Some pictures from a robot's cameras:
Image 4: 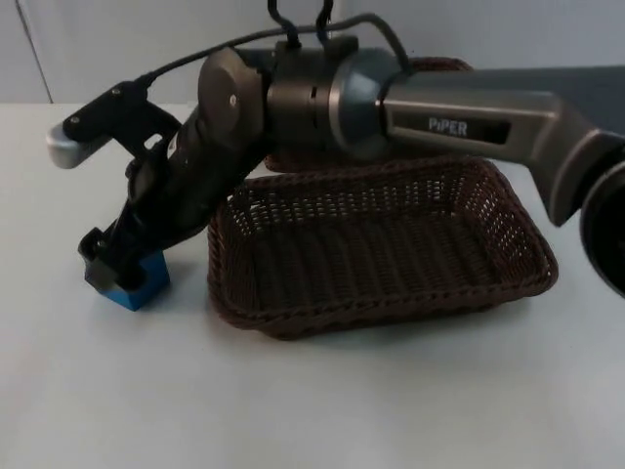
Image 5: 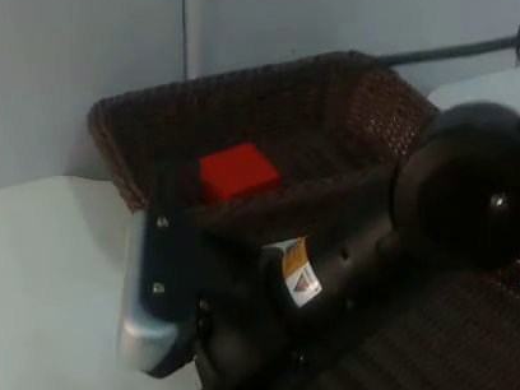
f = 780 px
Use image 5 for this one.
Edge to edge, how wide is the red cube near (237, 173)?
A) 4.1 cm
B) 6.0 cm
B) 6.0 cm
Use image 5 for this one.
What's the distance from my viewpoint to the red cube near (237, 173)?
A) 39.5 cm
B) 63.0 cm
B) 63.0 cm
